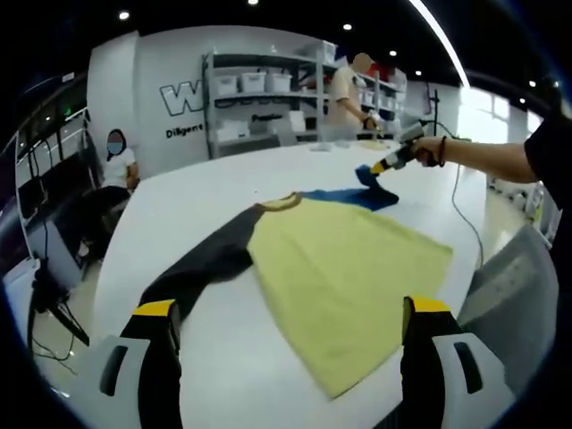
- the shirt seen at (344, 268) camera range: 11.7 inches.
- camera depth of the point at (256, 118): 102.7 inches.
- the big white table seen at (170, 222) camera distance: 17.1 inches.
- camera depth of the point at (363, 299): 9.5 inches.
